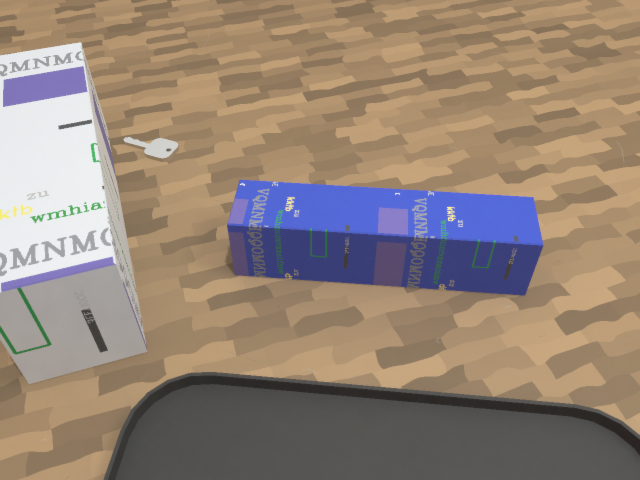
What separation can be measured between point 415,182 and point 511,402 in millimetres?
184

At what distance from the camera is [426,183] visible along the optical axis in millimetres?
451

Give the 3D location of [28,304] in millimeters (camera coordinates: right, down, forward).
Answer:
(-138, 31, 299)

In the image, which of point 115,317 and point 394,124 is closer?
point 115,317

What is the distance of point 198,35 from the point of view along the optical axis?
600 millimetres

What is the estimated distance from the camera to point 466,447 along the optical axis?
31.1 centimetres

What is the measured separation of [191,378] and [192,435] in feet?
0.10

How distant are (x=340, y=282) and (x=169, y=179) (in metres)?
0.16

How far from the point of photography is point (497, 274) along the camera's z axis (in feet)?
1.21

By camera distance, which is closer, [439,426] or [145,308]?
[439,426]

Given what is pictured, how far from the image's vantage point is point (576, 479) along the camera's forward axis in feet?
0.98

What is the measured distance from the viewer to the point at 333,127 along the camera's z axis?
498 mm

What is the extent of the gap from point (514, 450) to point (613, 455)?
1.88 inches

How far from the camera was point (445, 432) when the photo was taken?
1.038 ft

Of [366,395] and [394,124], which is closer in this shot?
[366,395]

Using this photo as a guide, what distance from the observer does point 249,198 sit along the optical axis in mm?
374

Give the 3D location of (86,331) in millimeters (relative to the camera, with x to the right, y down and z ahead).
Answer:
(-120, 47, 325)
